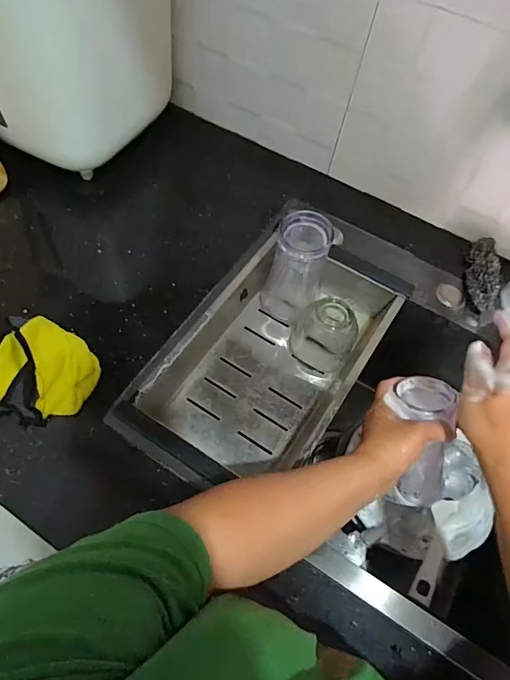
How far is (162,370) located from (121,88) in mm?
386

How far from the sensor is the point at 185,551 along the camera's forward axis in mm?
298

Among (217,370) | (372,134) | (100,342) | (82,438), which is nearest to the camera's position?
(82,438)

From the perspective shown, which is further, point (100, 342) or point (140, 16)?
point (140, 16)

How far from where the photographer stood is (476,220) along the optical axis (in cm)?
63.8

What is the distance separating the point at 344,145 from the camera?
65.9 centimetres

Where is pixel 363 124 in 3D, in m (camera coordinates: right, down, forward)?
(0.144, -0.288, 0.626)

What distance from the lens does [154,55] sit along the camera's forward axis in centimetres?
62.7

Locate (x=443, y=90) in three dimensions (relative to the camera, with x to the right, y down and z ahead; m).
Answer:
(0.220, -0.290, 0.554)

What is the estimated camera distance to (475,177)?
1.958 ft

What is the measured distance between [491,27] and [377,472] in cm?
47.1

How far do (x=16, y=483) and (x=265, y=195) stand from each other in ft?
1.69

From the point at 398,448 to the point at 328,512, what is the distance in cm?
9.4

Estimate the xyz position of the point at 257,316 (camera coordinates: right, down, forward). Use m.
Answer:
(0.001, -0.030, 0.608)

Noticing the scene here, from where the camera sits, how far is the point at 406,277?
0.61 meters

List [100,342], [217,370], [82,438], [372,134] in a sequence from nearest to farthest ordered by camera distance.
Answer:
[82,438] < [100,342] < [217,370] < [372,134]

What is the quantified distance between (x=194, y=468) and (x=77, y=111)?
48.3 centimetres

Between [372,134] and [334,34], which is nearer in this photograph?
[334,34]

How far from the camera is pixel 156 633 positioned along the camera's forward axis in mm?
232

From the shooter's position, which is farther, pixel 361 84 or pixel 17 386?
pixel 361 84

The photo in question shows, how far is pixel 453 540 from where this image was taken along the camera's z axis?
22.45 inches

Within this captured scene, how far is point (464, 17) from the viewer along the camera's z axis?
499 millimetres

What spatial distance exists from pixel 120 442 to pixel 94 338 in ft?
0.44
